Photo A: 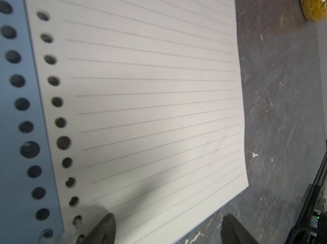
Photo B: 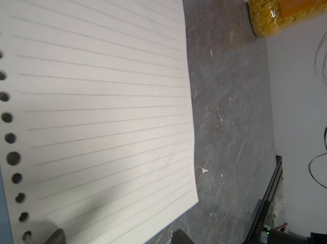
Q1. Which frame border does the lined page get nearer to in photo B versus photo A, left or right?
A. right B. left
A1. B. left

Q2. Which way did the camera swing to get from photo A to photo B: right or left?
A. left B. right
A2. B. right

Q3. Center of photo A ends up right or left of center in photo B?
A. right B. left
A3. B. left

